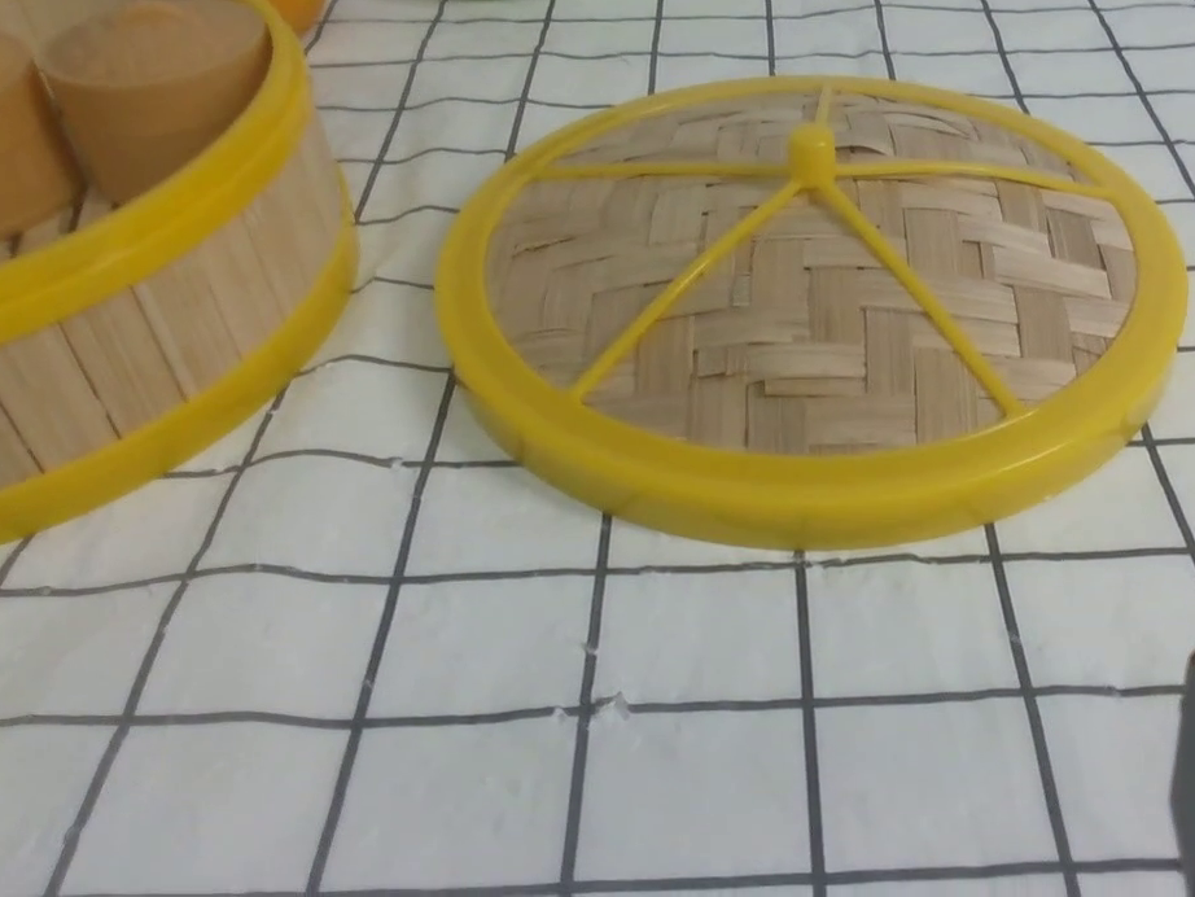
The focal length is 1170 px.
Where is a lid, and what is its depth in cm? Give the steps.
Location: (812, 300)
Edge pixels: (437, 313), (1185, 313)
Size in the image = 1185 - 437 = 748 px
Physical size: about 21.3 cm
Depth = focal length * physical size / size in the image = 1170 * 21.3 / 748 = 33.3 cm
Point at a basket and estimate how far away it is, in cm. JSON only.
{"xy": [113, 338], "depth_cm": 29.3}
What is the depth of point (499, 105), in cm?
46.7
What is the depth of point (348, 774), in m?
0.26
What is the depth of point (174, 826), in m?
0.25
